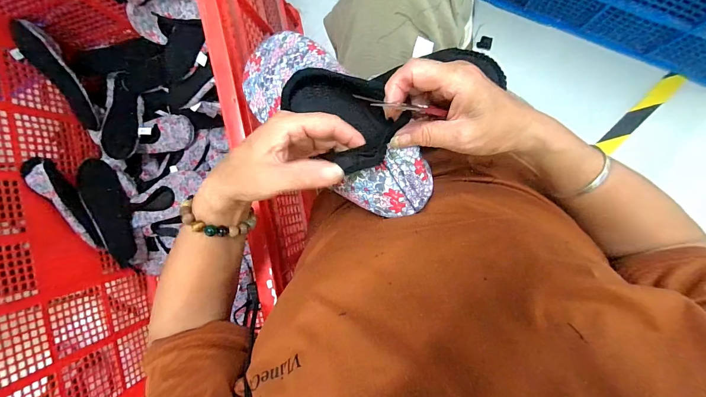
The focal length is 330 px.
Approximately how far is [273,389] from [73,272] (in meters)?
0.870

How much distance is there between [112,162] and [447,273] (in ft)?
3.274

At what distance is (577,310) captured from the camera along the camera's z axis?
0.640ft

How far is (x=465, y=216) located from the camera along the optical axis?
268 millimetres

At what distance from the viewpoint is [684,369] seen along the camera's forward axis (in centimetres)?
17.3

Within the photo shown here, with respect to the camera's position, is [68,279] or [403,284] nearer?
[403,284]

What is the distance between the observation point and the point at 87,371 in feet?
2.616

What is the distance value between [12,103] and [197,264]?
32.79 inches

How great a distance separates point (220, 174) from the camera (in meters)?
0.251

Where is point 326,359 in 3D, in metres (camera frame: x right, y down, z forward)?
(-0.017, 0.102, 0.211)

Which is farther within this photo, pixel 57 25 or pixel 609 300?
pixel 57 25

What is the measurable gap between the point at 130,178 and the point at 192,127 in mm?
238

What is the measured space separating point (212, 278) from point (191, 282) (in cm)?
1.8

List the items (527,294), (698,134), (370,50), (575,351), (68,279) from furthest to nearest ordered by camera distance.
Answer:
(698,134) → (68,279) → (370,50) → (527,294) → (575,351)

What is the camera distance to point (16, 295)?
69.9 cm

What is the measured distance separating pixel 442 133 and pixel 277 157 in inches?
4.93

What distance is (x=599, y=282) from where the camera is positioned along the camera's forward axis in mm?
195

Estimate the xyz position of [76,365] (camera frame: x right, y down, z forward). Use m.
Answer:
(-0.648, 0.392, 0.781)

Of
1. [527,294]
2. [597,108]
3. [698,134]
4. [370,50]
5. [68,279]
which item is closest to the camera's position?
[527,294]

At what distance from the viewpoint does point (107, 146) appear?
0.906m

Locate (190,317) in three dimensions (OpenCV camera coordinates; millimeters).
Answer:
(-155, 113, 318)

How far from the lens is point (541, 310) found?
0.203m

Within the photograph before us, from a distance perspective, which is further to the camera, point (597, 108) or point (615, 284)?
point (597, 108)
